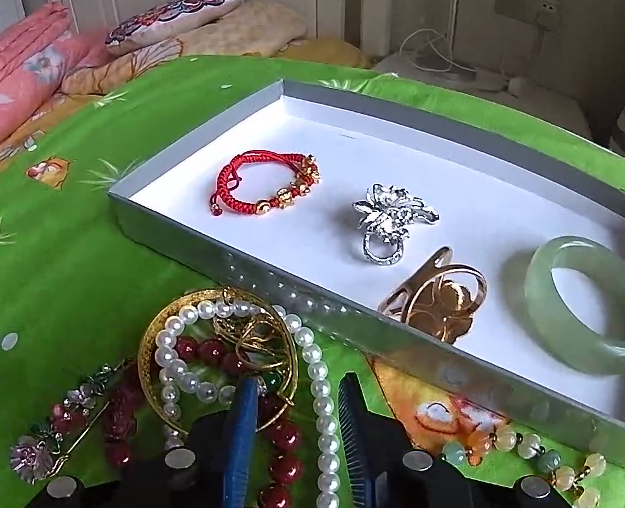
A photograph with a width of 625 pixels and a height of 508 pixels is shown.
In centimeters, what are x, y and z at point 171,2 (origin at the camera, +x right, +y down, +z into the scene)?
(-35.7, -67.5, 82.9)

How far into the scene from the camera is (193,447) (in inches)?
3.10

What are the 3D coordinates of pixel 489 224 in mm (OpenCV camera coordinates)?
(103, -19, 212)

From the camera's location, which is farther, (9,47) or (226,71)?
(9,47)

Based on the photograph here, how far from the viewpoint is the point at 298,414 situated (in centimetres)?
13.9

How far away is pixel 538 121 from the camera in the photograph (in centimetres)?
32.5

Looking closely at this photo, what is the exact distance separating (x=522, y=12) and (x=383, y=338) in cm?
100.1

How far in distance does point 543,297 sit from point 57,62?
1.26 meters

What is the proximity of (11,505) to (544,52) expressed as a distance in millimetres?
1161

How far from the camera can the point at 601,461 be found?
0.360 ft

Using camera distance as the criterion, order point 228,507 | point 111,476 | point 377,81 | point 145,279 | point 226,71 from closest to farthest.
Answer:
1. point 228,507
2. point 111,476
3. point 145,279
4. point 377,81
5. point 226,71

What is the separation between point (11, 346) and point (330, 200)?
0.20 m

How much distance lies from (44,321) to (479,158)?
0.937 feet

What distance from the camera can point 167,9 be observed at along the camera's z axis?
0.78 meters

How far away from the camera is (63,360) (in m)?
0.15

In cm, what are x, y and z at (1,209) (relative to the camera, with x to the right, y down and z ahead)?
(-25.0, -4.3, 24.2)

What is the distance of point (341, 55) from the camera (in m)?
0.89

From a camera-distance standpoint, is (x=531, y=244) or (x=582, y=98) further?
(x=582, y=98)

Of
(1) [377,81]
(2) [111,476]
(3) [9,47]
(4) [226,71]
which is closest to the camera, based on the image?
(2) [111,476]

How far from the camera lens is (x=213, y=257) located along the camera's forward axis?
0.17 m

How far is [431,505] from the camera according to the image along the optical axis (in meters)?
0.06

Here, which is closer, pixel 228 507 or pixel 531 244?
pixel 228 507

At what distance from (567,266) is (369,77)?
0.27 metres
